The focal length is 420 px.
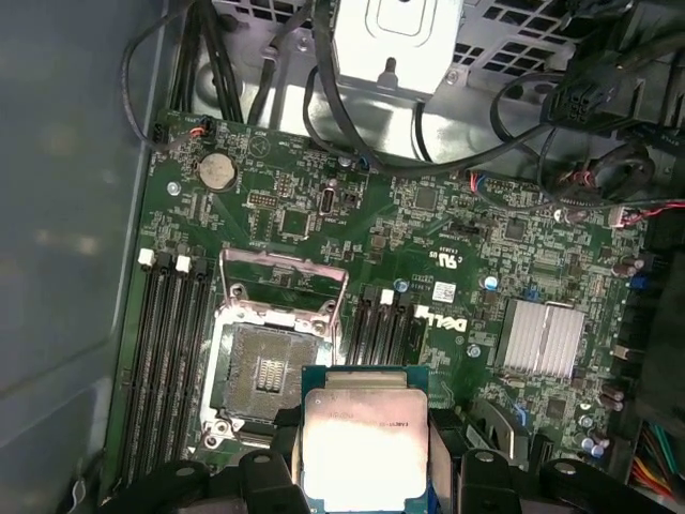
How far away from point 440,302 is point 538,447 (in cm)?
11.5

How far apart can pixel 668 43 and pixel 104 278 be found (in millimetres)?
288

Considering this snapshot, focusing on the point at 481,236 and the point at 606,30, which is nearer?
the point at 606,30

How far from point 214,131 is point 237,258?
76mm

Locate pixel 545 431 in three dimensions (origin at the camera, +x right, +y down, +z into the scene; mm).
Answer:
(133, 110, 274)

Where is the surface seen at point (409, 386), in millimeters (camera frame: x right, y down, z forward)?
(24, 44, 150)

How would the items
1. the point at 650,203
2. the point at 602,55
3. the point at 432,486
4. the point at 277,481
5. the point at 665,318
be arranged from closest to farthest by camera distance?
the point at 277,481 → the point at 432,486 → the point at 602,55 → the point at 665,318 → the point at 650,203

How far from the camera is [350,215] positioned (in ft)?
0.841

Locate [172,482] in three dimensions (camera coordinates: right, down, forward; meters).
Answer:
(-0.037, 0.048, 0.092)

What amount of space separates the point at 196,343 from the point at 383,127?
176 millimetres

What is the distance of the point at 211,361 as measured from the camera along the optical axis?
25.6cm

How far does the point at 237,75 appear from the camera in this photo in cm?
26.2

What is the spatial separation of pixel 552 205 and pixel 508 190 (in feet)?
0.096

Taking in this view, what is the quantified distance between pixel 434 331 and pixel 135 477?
20.6cm

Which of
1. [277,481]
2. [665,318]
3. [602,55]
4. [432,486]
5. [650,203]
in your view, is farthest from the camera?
[650,203]

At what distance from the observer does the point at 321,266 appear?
0.253 m

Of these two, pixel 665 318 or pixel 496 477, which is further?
pixel 665 318

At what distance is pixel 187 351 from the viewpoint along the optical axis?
0.255 metres

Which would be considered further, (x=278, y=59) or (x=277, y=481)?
(x=278, y=59)

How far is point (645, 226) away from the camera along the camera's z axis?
267 millimetres

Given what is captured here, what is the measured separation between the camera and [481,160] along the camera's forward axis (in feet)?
0.810

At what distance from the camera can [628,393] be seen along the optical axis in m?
0.265

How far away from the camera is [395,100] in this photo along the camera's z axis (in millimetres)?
266
